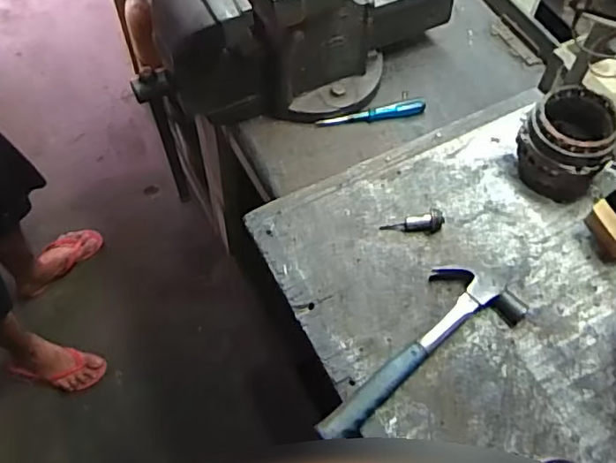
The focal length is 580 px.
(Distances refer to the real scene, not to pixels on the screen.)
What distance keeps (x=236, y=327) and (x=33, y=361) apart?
0.555 metres

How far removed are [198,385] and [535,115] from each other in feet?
3.849

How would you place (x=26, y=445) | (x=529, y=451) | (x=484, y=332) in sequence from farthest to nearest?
1. (x=26, y=445)
2. (x=484, y=332)
3. (x=529, y=451)

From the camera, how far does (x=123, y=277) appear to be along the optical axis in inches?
71.16

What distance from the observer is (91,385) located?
161.2 centimetres

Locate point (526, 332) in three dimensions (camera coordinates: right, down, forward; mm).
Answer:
(305, 141, 810)

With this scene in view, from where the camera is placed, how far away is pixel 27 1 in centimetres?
253.4

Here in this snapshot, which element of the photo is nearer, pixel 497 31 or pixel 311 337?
pixel 311 337

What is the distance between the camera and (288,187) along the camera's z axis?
0.971 meters

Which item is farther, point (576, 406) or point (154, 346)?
point (154, 346)

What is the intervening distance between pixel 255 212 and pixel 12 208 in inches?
31.02

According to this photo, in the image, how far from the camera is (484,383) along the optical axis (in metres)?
0.772

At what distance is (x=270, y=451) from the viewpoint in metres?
1.573

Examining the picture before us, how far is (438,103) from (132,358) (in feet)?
3.701

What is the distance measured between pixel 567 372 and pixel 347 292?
31.4cm

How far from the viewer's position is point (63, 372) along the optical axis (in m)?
1.585

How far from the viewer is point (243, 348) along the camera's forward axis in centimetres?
165.8

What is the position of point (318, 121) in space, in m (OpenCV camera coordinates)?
(0.018, -0.196, 1.033)

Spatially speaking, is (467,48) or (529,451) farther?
(467,48)

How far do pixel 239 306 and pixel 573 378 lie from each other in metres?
1.098

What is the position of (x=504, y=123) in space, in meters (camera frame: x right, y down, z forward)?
(0.345, -0.190, 1.021)

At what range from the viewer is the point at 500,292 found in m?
0.811

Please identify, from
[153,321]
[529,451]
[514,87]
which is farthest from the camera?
[153,321]
